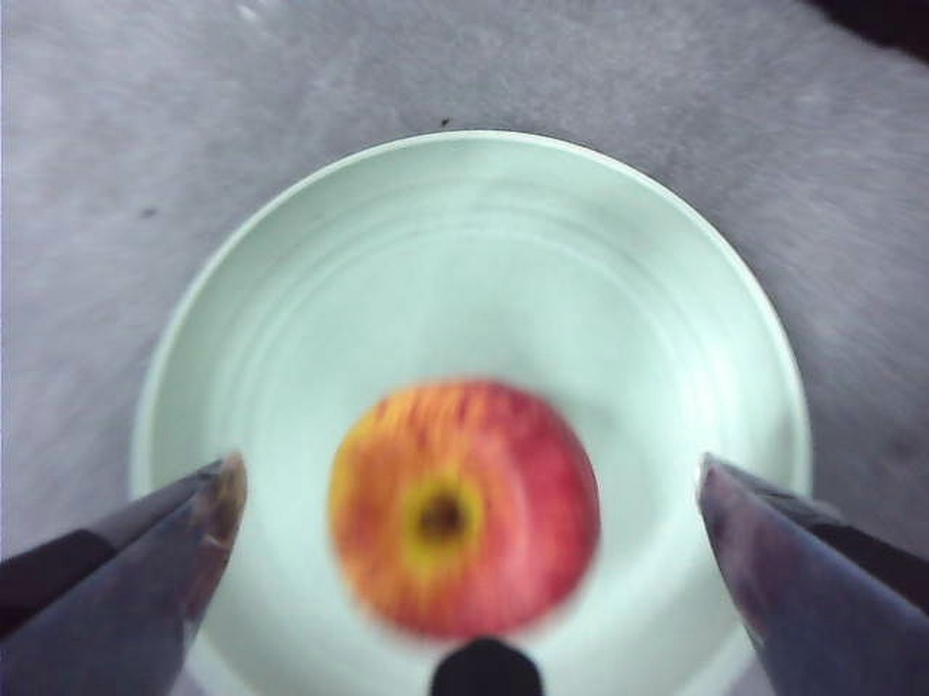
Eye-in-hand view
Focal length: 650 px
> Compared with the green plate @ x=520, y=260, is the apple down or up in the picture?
down
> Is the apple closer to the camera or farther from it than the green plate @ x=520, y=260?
closer
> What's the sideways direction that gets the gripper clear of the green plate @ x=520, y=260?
left
